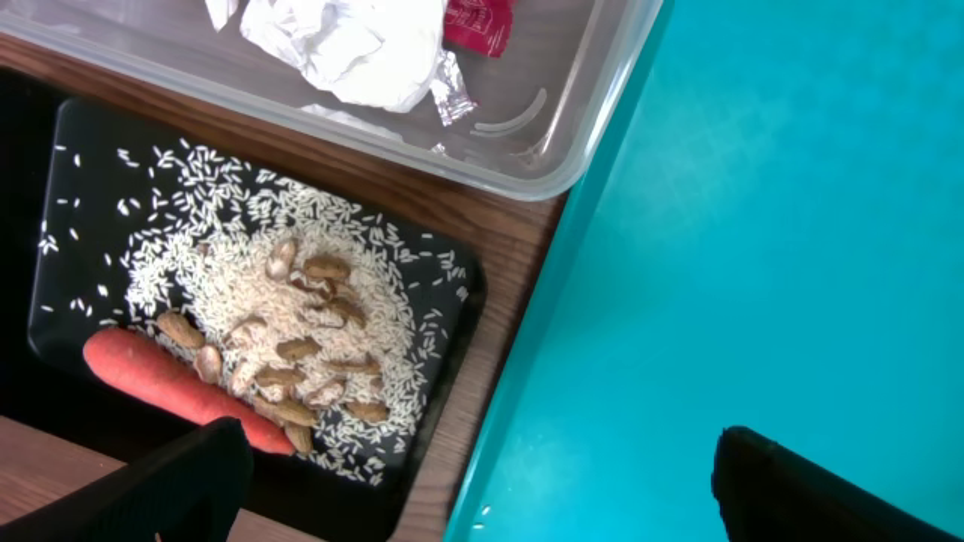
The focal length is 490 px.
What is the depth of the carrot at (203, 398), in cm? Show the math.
Physical size: about 12.9 cm
Opposite edges: (88, 341), (290, 442)
Size in pixels = sqrt((290 - 88)^2 + (442 - 341)^2) = 226 px
Depth = focal length * physical size / size in pixels = 490 * 12.9 / 226 = 28.0 cm
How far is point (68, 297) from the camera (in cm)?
29.5
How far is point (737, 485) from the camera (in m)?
0.087
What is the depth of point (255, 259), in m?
0.274
